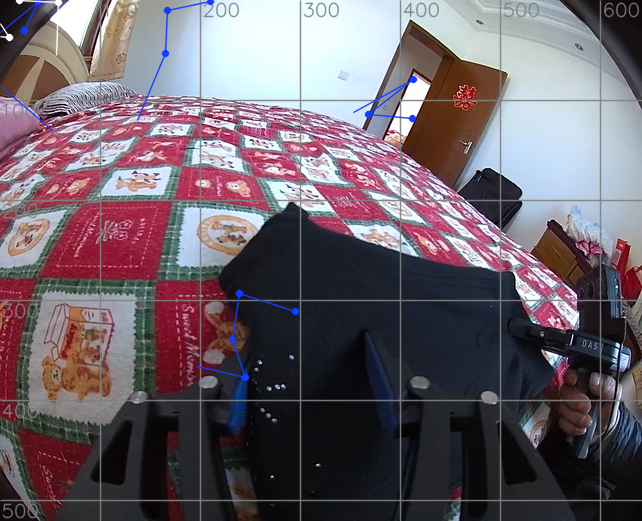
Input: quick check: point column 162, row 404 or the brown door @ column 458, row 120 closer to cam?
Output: point column 162, row 404
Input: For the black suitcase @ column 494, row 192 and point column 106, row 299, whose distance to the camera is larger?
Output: the black suitcase @ column 494, row 192
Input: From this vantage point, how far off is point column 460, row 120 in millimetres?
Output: ~1931 mm
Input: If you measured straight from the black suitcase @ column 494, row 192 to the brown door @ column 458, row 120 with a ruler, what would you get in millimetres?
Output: ~949 mm
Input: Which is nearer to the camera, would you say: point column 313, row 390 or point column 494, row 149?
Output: point column 313, row 390
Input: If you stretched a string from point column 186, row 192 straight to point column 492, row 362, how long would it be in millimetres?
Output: ~317 mm
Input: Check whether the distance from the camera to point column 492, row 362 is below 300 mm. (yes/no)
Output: yes
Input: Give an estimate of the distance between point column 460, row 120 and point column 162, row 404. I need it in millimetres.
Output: ~3026 mm
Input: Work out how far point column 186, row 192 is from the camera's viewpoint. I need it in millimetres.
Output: ~206 mm
